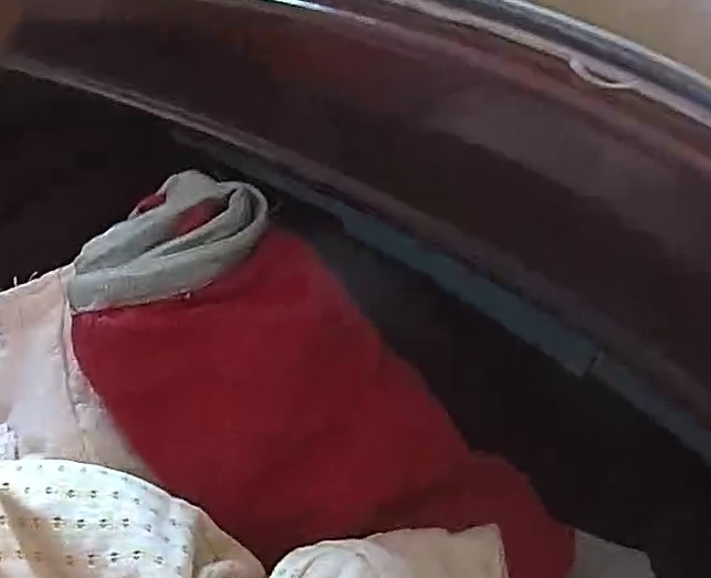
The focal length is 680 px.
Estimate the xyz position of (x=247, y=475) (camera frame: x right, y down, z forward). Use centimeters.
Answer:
(-2.1, 3.7, 12.8)

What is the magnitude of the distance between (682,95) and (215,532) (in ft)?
0.346

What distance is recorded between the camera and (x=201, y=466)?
0.128 meters

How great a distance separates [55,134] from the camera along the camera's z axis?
1.033 feet

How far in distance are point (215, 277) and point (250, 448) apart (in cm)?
3.8

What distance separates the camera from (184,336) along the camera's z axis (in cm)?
14.0

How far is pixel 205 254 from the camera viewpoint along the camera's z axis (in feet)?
0.476

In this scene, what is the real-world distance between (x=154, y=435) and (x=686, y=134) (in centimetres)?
11.0

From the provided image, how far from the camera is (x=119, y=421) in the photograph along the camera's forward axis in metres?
0.132

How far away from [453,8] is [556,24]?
0.016 meters

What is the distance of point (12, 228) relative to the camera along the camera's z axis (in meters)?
0.312

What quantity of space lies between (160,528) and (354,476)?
0.041 m

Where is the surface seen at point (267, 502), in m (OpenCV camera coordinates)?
(-0.017, 0.042, 0.127)

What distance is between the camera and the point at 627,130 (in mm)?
83

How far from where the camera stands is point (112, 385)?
136 mm

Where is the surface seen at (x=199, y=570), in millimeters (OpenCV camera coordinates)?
(-27, 49, 108)

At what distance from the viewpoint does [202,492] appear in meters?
0.126
